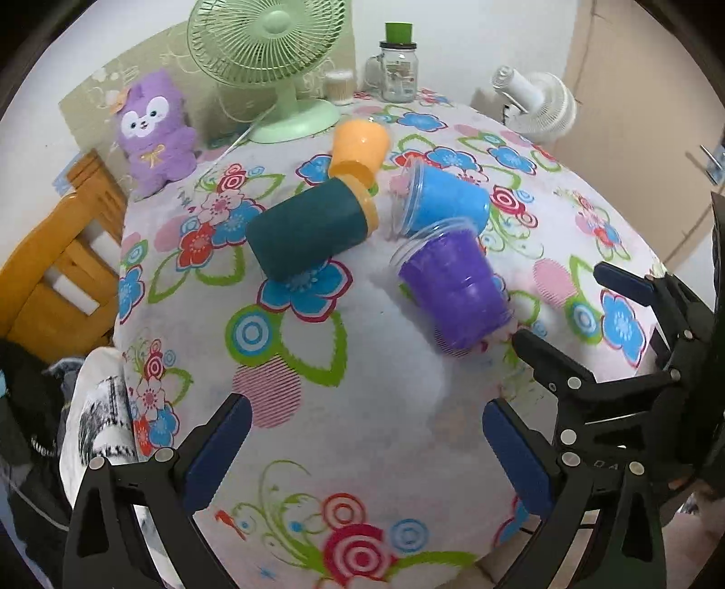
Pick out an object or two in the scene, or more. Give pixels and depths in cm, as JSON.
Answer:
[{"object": "flowered tablecloth", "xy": [345, 408], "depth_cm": 19.8}, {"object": "blue cup", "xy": [442, 204], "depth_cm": 22.1}, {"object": "purple cup", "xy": [453, 290], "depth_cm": 17.7}, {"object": "dark teal cup", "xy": [313, 231], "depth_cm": 22.0}, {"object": "orange cup", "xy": [360, 145], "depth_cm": 26.6}]

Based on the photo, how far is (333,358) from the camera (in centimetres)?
21.6

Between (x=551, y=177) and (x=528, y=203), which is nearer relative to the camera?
(x=528, y=203)

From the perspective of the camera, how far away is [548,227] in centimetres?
27.8

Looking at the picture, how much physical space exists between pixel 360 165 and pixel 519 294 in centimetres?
20.7

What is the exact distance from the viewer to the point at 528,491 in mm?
66

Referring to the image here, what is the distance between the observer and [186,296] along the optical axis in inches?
9.83

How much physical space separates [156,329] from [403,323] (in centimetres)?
25.2

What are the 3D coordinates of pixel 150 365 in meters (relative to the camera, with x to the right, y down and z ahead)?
(-0.213, 0.050, 0.214)

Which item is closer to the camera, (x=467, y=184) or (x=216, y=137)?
(x=467, y=184)

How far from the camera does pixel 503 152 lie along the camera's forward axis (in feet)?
1.18

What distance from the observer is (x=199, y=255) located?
275mm

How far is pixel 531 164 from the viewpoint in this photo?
34.7 centimetres

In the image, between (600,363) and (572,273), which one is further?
(572,273)

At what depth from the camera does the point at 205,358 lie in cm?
21.8

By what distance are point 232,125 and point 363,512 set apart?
0.66 metres

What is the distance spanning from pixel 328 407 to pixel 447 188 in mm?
206

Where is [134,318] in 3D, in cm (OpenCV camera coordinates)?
(-26.5, 0.3, 24.0)
